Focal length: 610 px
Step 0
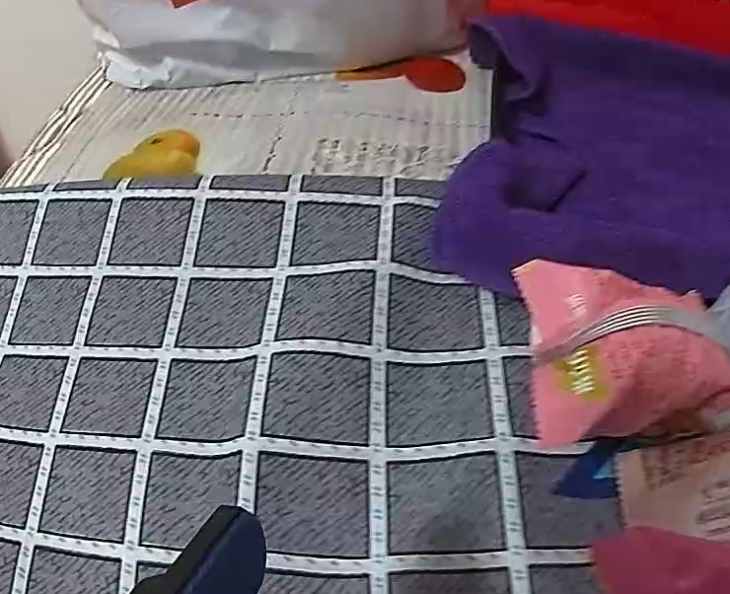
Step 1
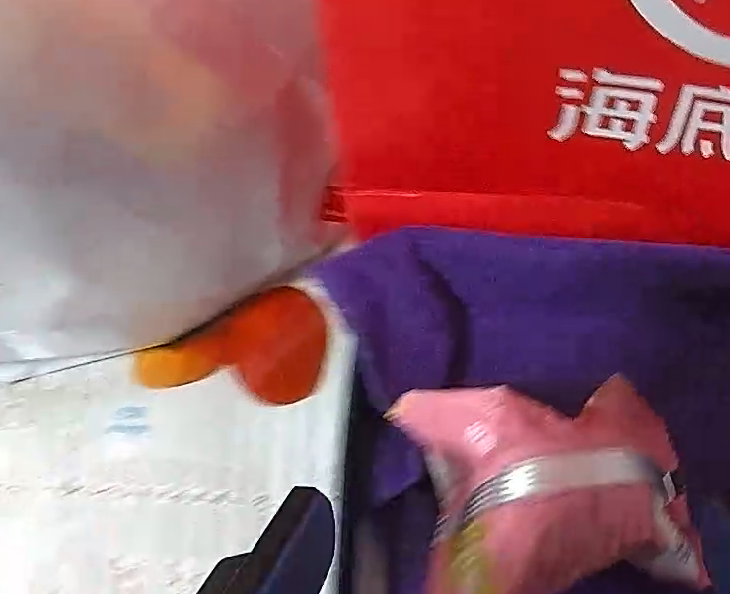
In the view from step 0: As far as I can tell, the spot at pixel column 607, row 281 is eighteen centimetres from the camera.
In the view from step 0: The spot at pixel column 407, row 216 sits twenty-six centimetres from the camera.
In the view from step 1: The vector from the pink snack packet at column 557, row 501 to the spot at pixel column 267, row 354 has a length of thirteen centimetres.
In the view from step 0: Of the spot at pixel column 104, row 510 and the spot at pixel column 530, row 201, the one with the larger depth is the spot at pixel column 530, row 201.
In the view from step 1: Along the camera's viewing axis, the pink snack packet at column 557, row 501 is thirteen centimetres out.
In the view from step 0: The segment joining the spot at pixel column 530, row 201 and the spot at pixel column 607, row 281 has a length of seven centimetres.
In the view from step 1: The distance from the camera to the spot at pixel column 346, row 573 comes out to fifteen centimetres.
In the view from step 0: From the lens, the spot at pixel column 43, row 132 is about thirty-six centimetres away.
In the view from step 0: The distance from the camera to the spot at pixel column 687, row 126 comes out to thirty-two centimetres.
